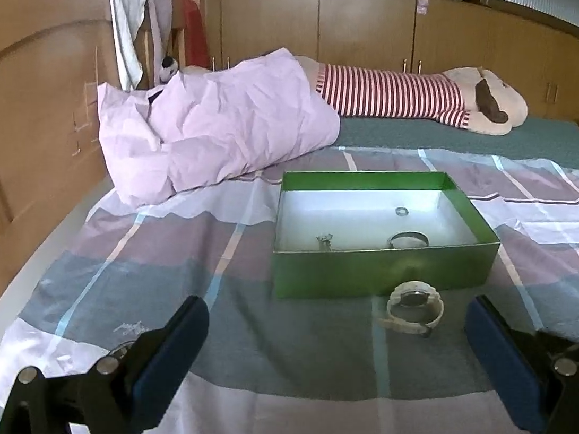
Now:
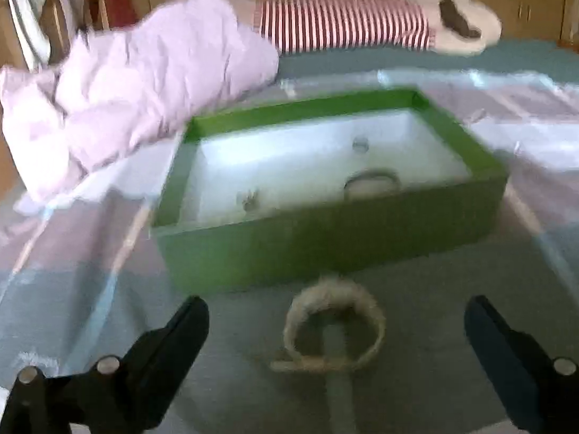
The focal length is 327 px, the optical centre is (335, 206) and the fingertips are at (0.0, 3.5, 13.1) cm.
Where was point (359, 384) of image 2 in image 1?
[393, 361]
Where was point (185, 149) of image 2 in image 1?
[282, 197]
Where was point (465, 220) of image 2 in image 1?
[469, 271]
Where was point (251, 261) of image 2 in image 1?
[327, 281]
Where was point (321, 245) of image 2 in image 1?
[372, 276]
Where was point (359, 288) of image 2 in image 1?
[395, 306]
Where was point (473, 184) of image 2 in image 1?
[477, 247]
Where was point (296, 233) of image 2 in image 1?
[357, 267]
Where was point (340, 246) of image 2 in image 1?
[384, 278]
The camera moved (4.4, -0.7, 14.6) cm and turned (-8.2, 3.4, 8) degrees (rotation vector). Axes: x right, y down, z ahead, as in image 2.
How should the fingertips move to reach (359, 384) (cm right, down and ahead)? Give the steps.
Match in image 1: (393, 361)
Lens distortion: large, but it has little effect on this depth
Corrected for the turn = (393, 361) rotated by (8.2, -3.4, -8) degrees = (387, 298)
Disparity in y = 298 - 384 = -86 px
Pixels from centre = 298 - 206 = 92 px
Depth = (focal length · move down - pixels from centre · move ahead) / disparity = (327 · (-0.7) - 92 · 14.6) / (-86) = (-228.9 - 1343.2) / (-86) = -1572.1 / (-86) = 18.3 cm
Right of the camera ≈ 1.5 cm
Down from the camera ≈ 11.2 cm
Offset = (right, down, depth) - fingertips = (1.5, 11.2, 18.3) - (0.0, 3.5, 13.1) = (1.5, 7.7, 5.2) cm
Between the fingers? no
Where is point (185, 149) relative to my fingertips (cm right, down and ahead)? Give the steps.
Match in image 1: (282, 197)
Lens distortion: too large to triangulate
Depth by eye ≈ 30.8 cm
Right of the camera ≈ -15.4 cm
Down from the camera ≈ -5.8 cm
Offset = (right, down, depth) - fingertips = (-15.4, -5.8, 30.8) - (0.0, 3.5, 13.1) = (-15.4, -9.3, 17.7) cm
Between the fingers? no
